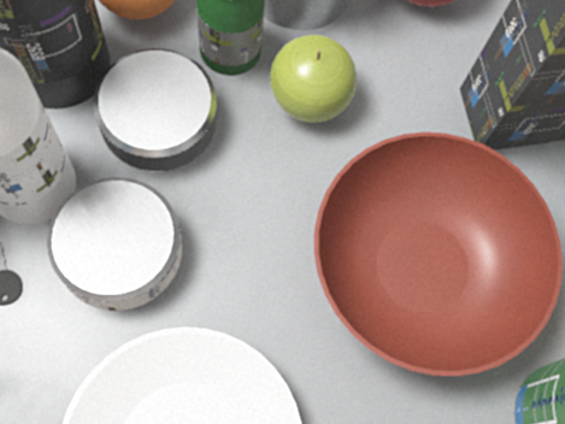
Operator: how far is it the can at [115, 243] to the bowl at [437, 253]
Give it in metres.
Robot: 0.223 m.
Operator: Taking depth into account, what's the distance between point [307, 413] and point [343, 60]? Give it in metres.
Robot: 0.241 m.
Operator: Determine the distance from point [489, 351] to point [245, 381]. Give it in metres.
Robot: 0.159 m.
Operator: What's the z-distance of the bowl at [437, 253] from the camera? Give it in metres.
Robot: 0.552 m.
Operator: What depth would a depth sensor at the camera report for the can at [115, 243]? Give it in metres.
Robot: 0.508 m.
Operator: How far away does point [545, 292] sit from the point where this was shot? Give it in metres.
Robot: 0.510 m.
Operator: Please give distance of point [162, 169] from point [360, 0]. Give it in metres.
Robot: 0.215 m.
